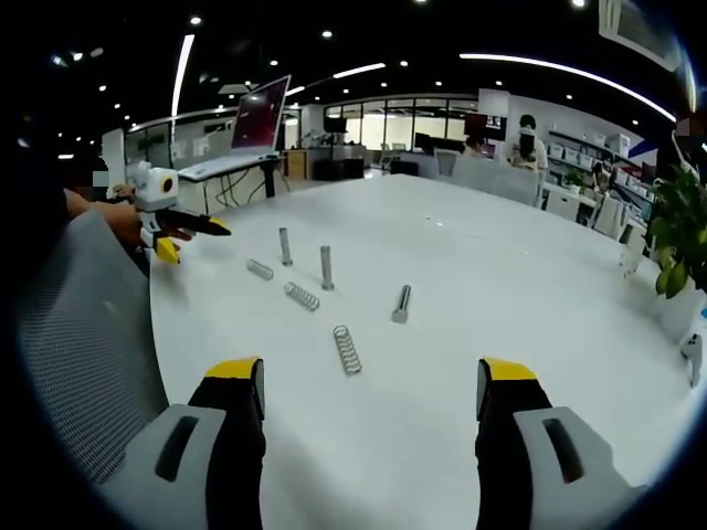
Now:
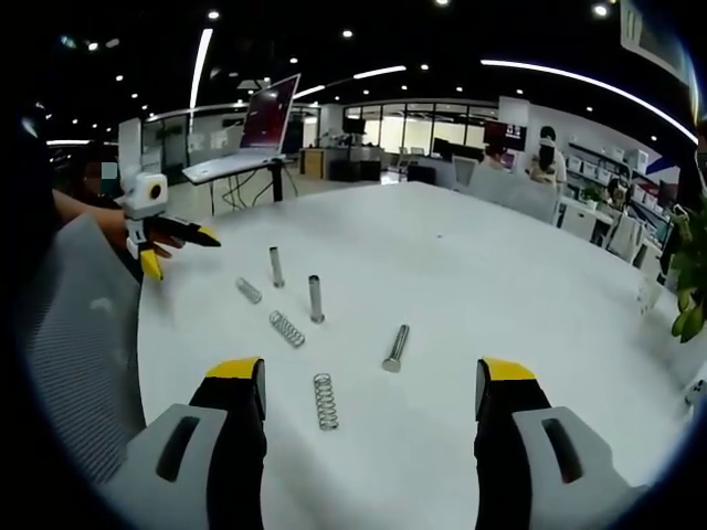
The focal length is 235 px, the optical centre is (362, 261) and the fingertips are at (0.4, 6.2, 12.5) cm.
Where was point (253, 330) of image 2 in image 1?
[268, 303]
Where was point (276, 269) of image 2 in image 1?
[285, 250]
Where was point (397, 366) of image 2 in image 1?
[404, 316]
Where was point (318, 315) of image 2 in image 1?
[329, 283]
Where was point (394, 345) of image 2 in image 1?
[401, 299]
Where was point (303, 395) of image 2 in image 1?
[323, 350]
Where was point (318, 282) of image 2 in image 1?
[329, 253]
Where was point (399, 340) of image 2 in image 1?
[405, 295]
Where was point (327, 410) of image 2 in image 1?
[348, 357]
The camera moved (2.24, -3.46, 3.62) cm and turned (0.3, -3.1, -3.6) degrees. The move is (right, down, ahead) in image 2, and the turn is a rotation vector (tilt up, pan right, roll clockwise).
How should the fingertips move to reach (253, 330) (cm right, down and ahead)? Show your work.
Match in image 1: (268, 303)
Lens distortion: too large to triangulate
Depth ≈ 23.7 cm
Right of the camera ≈ -12.3 cm
Down from the camera ≈ 7.9 cm
From the fingertips = (right, down, depth) - fingertips = (-12.3, 7.9, 23.7) - (0.4, 6.2, 12.5) = (-12.7, 1.7, 11.2) cm
Would closing now pinch that exact spot? no
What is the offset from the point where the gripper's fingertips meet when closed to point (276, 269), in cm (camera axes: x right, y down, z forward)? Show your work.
Match in image 1: (285, 250)
Lens distortion: small
Without the rotation = (285, 250) rotated by (-0.3, 3.1, 3.6) degrees = (300, 247)
Shift in x = 300 - 276 = 24 px
Pixels from centre = 300 - 362 = -62 px
Depth = (focal length × move right - pixels from centre × move ahead) / shift = (235 × 2.24 - (-62) × 3.62) / 24 = (526.4 - (-224.44)) / 24 = 750.84 / 24 = 31.3 cm
Right of the camera ≈ -11.9 cm
Down from the camera ≈ 1.2 cm
From the fingertips = (right, down, depth) - fingertips = (-11.9, 1.2, 31.3) - (0.4, 6.2, 12.5) = (-12.3, -5.0, 18.8) cm
Would closing now pinch that exact spot? no
